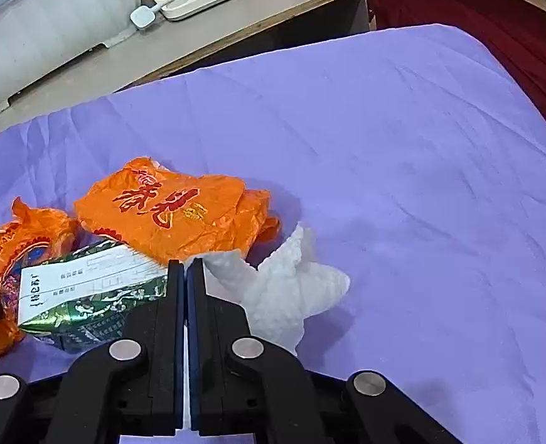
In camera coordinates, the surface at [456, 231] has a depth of 9 in.
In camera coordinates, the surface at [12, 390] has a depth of 2 in.
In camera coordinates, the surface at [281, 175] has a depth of 11 in.
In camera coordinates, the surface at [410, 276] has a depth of 9 in.
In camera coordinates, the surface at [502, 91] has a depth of 11 in.
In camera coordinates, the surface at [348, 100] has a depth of 12 in.
